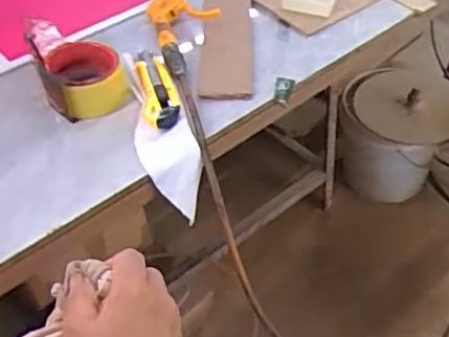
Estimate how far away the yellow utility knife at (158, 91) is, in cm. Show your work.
Edges: (151, 54), (164, 130)
Real size across the line of sight ≈ 9.2 cm
Apparent size = √((164 - 151)² + (130 - 54)²) = 77 px
Focal length ≈ 600 px
Distance = focal length × real size / apparent size = 600 × 9.2 / 77 = 71.7 cm
